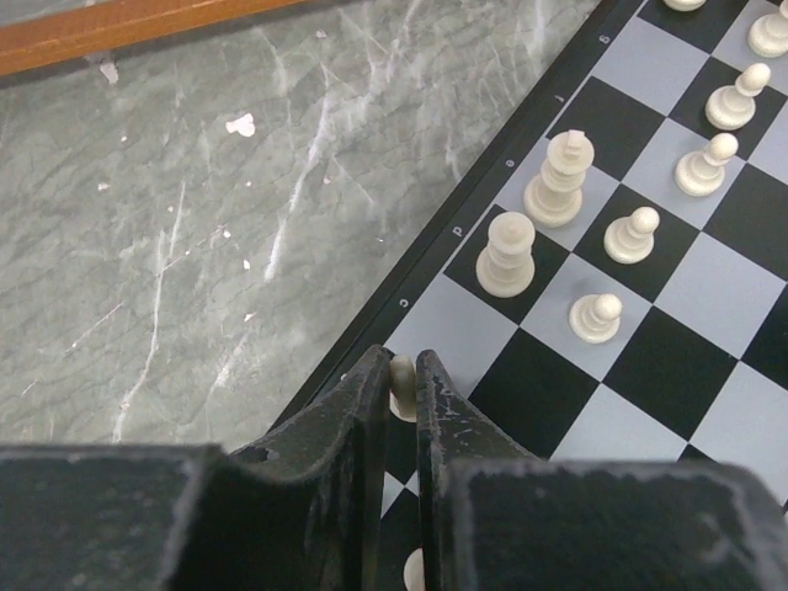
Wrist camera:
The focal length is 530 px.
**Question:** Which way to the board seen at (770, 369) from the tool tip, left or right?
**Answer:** right

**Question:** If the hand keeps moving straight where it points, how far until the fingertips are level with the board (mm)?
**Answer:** 8

